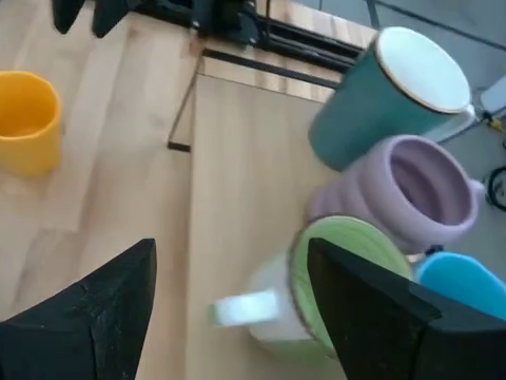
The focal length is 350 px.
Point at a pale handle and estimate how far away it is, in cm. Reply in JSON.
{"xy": [247, 309], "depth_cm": 19.2}
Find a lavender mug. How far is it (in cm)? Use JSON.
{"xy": [430, 202], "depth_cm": 27.1}
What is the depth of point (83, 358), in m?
0.06
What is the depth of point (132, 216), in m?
0.44
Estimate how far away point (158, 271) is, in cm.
41.9
